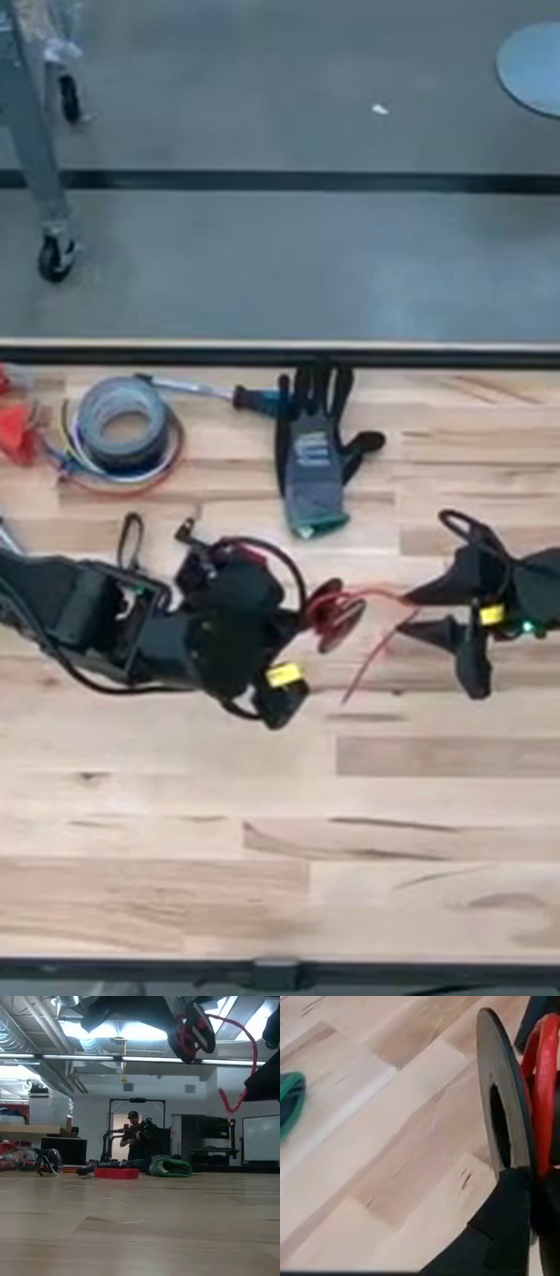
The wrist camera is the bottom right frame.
depth of point (322, 1009): 39.5 centimeters
depth of point (514, 1215): 7.7 centimeters
depth of point (311, 1037): 37.9 centimeters
depth of point (347, 1162): 32.2 centimeters
depth of point (467, 1080): 36.6 centimeters
depth of point (389, 1008): 40.2 centimeters
